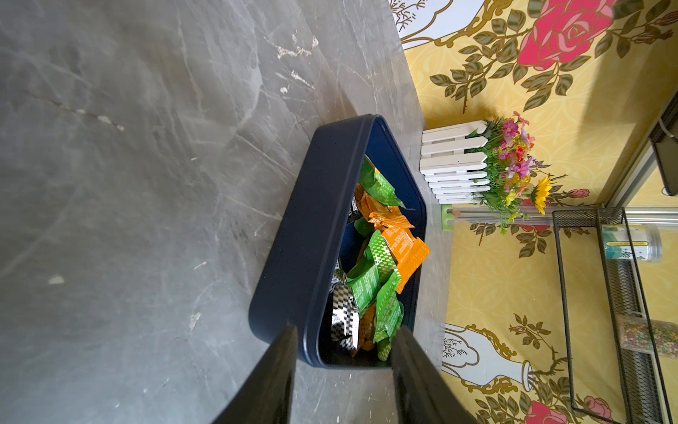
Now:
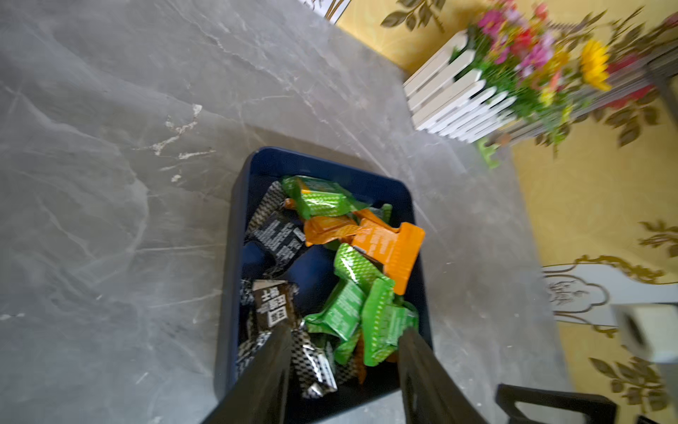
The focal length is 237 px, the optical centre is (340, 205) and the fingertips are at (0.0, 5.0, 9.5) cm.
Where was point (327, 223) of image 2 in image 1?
[378, 206]
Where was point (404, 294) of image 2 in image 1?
[399, 295]
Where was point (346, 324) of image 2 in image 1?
[363, 299]
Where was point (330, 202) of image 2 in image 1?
[385, 191]
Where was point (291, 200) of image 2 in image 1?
[360, 173]
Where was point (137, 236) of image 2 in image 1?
[241, 120]
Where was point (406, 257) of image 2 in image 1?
[410, 265]
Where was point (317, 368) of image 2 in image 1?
[348, 325]
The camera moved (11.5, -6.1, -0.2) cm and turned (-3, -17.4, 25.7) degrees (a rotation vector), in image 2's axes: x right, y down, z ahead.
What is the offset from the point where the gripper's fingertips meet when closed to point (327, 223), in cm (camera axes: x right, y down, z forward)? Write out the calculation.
Match in image 1: (378, 206)
Lens distortion: small
Corrected for the turn = (378, 206) rotated by (3, 17.4, -25.7) degrees = (449, 158)
Shift in x = 449 − 327 = 122 px
Pixels from centre = 449 − 340 = 109 px
Depth = (focal length × move right − pixels from centre × move ahead) / shift = (237 × 11.5 − 109 × (-0.2)) / 122 = (2725.5 − (-21.8)) / 122 = 2747.3 / 122 = 22.5 cm
Right of the camera = (x − centre x) × depth / focal length = (327 − 340) × 22.5 / 237 = -1.2 cm
Down from the camera = (y − centre y) × depth / focal length = (223 − 205) × 22.5 / 237 = 1.7 cm
Offset = (right, down, depth) − fingertips = (-1.2, 1.7, 22.5) − (0.0, 5.0, 9.5) = (-1.2, -3.3, 13.0) cm
If I closed now, would that point be between the fingertips? no
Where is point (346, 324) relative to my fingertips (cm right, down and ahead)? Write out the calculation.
Match in image 1: (363, 299)
Lens distortion: small
Corrected for the turn = (363, 299) rotated by (3, 17.4, -25.7) degrees = (478, 257)
Shift in x = 478 − 346 = 132 px
Pixels from centre = 478 − 340 = 138 px
Depth = (focal length × move right − pixels from centre × move ahead) / shift = (237 × 11.5 − 138 × (-0.2)) / 132 = (2725.5 − (-27.6)) / 132 = 2753.1 / 132 = 20.9 cm
Right of the camera ≈ 0.5 cm
Down from the camera ≈ 9.8 cm
Offset = (right, down, depth) − fingertips = (0.5, 9.8, 20.9) − (0.0, 5.0, 9.5) = (0.5, 4.8, 11.4) cm
If I closed now, would that point be between the fingertips? no
